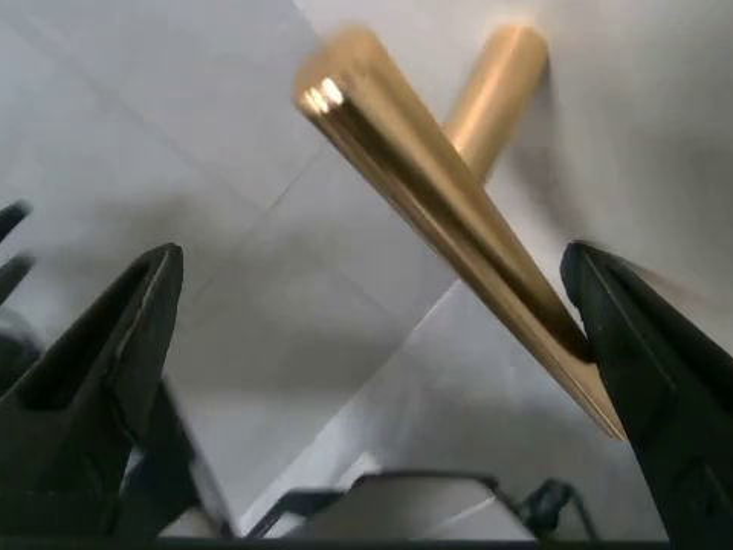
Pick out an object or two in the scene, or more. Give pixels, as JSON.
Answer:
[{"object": "handle", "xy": [468, 234]}]

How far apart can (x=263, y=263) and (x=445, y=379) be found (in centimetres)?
35.7

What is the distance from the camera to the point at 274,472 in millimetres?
926

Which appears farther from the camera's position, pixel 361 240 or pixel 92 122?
pixel 361 240

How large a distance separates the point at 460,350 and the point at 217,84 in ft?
1.783

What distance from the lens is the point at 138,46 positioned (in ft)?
1.524

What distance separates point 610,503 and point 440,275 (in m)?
0.398

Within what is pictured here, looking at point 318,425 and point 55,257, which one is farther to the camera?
point 318,425

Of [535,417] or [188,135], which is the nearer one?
[188,135]

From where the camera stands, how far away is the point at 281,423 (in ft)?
2.820

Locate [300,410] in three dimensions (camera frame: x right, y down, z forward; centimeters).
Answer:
(-11.6, 23.3, 85.8)

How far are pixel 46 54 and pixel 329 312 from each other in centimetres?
48.5

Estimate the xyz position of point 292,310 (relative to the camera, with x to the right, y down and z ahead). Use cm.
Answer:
(-11.1, 5.3, 73.6)

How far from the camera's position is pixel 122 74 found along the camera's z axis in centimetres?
47.1

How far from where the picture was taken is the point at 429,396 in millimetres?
822

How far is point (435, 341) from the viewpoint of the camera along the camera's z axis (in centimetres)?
86.3

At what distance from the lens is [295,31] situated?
1.724 feet

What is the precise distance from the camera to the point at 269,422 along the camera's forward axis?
841 mm
